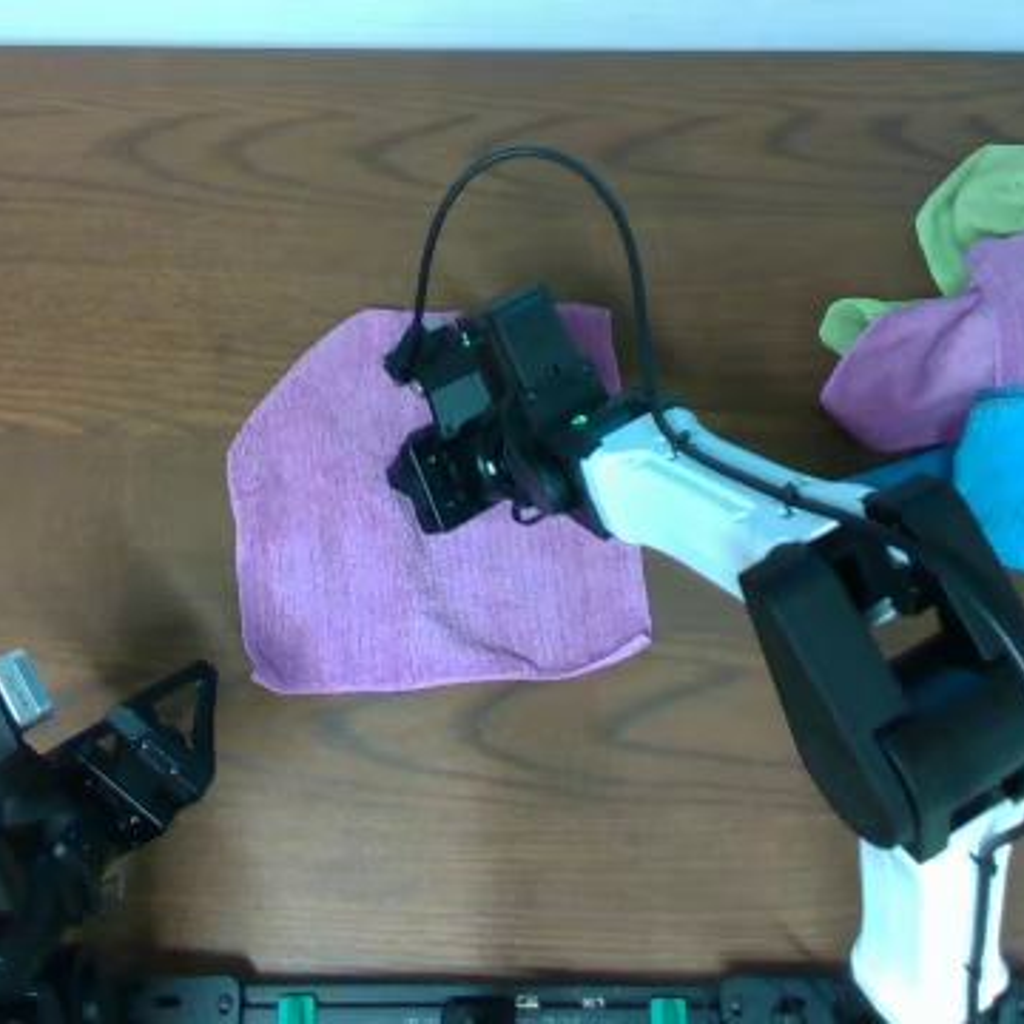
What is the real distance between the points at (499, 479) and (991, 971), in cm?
38.2
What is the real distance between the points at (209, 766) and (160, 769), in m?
0.027
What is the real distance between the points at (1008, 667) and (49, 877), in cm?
46.8
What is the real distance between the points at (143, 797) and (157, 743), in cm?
3.0
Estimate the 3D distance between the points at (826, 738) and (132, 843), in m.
0.392
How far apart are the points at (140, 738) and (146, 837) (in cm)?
5.6
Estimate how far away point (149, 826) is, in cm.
69.9
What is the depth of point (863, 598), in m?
0.537
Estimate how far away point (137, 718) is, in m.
0.691
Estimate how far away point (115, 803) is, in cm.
69.7
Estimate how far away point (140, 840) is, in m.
0.711
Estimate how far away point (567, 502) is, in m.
0.704
